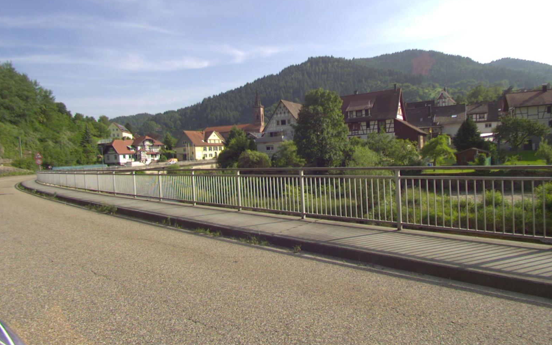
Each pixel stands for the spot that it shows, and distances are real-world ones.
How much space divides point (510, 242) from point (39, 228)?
3013 centimetres

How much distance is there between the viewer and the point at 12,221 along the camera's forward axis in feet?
37.0

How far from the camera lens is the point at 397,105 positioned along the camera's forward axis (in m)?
64.9

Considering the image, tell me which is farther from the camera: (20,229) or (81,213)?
(81,213)

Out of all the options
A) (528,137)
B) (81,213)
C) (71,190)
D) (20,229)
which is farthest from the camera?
(528,137)

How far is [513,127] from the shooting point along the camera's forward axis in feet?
173

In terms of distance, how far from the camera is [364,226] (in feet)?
102

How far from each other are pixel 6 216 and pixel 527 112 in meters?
72.7

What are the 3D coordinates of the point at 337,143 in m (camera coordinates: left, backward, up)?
(-8.50, -47.85, 3.98)

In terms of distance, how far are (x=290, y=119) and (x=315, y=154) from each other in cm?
2846

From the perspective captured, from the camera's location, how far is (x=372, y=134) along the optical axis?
54181 millimetres

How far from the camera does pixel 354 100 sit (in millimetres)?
70856

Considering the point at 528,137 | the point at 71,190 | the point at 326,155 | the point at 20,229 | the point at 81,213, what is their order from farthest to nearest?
the point at 528,137
the point at 326,155
the point at 71,190
the point at 81,213
the point at 20,229

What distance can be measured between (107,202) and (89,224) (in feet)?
15.2

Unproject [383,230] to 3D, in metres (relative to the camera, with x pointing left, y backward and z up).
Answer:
(-9.15, -29.43, -4.74)

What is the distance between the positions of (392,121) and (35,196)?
185 ft

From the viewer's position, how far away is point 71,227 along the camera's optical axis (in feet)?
32.5

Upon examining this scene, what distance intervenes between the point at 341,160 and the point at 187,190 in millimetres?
36745

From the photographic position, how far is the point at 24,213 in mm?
13404

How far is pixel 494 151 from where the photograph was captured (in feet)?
162

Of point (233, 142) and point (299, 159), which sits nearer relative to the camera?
point (299, 159)

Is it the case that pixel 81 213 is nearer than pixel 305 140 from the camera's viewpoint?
Yes

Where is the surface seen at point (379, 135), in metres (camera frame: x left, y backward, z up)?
(-16.78, -55.78, 5.81)
